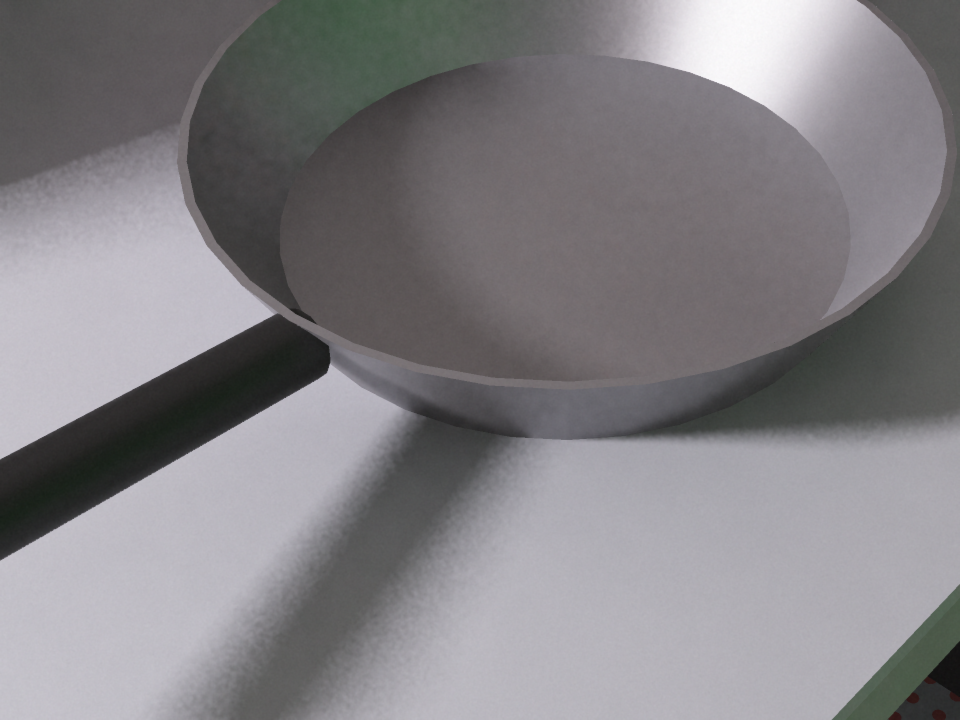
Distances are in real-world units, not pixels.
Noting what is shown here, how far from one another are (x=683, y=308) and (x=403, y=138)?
127 mm

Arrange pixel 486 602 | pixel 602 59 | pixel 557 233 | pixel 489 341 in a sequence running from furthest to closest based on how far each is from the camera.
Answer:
pixel 602 59, pixel 557 233, pixel 489 341, pixel 486 602

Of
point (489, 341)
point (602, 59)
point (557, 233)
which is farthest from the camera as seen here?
point (602, 59)

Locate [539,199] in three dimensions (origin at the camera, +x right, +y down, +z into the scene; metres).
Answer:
(0.020, -0.053, 0.595)

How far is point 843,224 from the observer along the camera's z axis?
0.581 metres

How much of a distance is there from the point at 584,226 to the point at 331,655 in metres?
0.182

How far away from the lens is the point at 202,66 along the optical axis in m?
0.663

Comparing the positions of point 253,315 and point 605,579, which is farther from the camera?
point 253,315

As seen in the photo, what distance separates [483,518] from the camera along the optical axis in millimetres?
502

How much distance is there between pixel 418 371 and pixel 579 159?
156 millimetres

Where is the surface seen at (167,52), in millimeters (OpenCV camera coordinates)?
(-117, -115, 670)

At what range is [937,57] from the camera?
2.140 feet

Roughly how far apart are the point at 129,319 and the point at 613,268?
0.154m

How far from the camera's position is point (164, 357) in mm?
552

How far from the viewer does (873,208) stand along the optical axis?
57.0 centimetres

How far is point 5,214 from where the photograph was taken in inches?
23.81

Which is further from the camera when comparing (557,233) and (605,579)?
(557,233)

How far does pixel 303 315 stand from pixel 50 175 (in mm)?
164

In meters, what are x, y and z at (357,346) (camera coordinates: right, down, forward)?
(-0.033, -0.004, 0.488)

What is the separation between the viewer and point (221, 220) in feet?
1.793

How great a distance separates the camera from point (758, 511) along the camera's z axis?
0.500m

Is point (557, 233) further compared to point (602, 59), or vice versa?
point (602, 59)

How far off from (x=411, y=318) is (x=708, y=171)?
12.0cm
